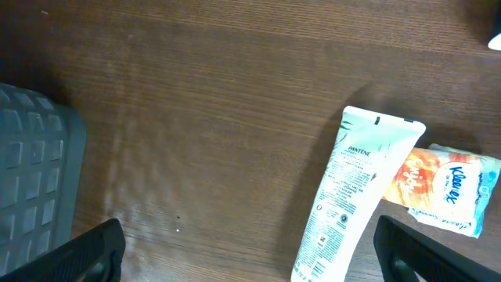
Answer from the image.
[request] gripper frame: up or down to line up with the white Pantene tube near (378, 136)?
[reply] down
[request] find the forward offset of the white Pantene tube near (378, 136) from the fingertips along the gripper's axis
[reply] 13.8 centimeters
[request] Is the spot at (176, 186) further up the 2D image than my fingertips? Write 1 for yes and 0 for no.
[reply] 1
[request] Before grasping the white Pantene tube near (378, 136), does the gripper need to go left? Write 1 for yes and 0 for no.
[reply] 0
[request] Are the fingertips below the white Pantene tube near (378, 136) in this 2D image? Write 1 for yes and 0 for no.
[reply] 1
